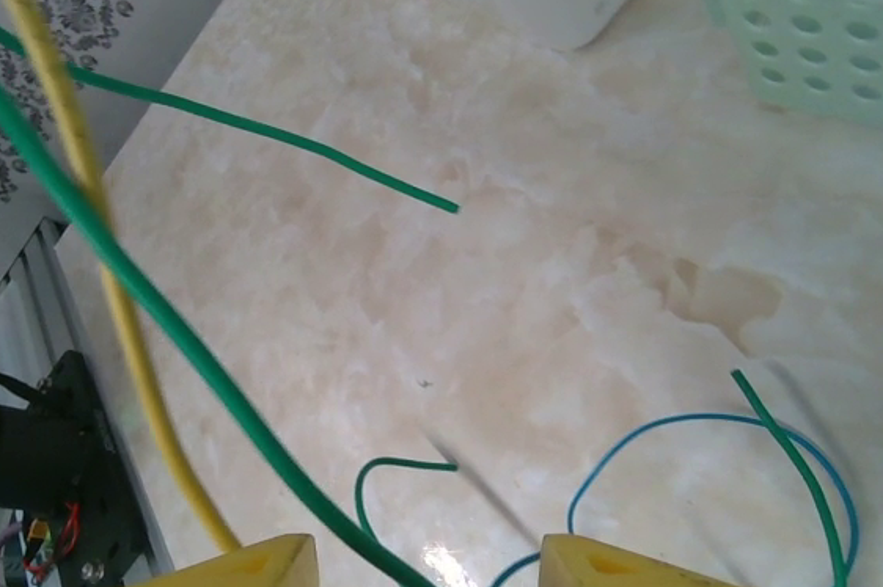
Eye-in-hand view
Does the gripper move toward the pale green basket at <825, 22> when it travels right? Yep.
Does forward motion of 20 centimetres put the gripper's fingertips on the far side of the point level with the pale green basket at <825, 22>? Yep.
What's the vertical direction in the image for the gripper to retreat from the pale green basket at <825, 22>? down
